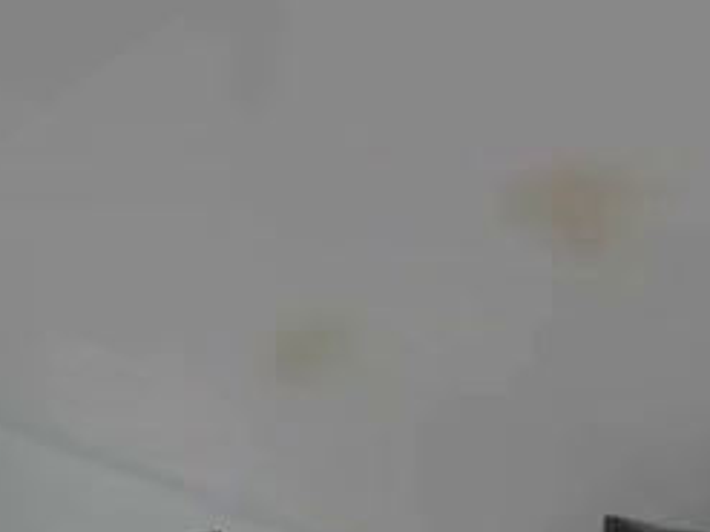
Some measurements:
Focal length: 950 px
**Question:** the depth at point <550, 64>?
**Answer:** It's about 71.2 cm away.

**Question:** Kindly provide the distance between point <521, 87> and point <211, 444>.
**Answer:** Approximately 35.9 cm.

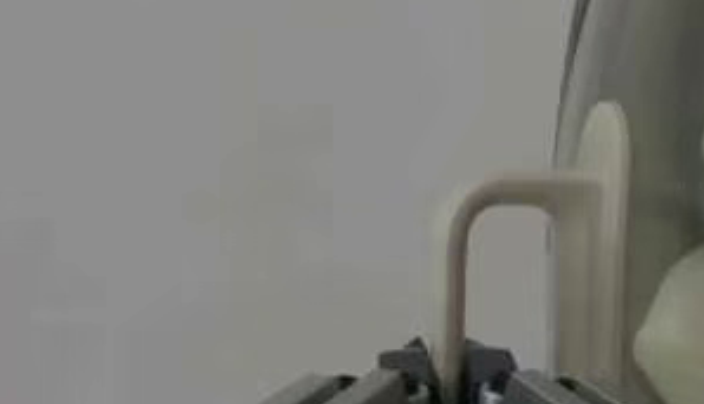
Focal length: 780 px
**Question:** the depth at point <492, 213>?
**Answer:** It's about 50.1 cm away.

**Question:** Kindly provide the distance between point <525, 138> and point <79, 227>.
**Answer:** Approximately 29.1 cm.

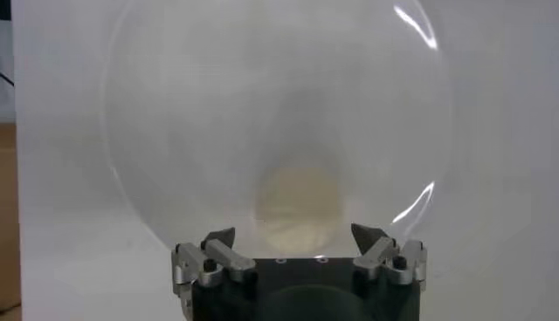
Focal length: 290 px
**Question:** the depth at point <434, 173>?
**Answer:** It's about 30.0 cm away.

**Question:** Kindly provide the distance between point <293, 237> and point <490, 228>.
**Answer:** Approximately 22.9 cm.

